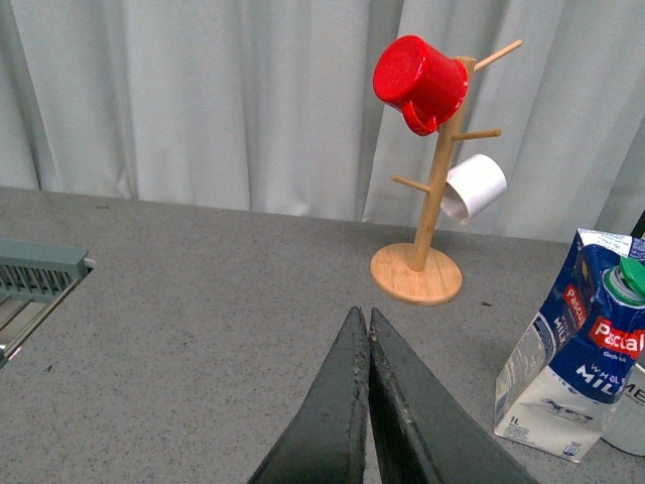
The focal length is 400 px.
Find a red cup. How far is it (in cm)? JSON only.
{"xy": [419, 83], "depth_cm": 37.4}
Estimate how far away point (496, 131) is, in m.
0.40
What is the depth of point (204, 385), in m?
0.41
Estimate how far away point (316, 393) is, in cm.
7.0
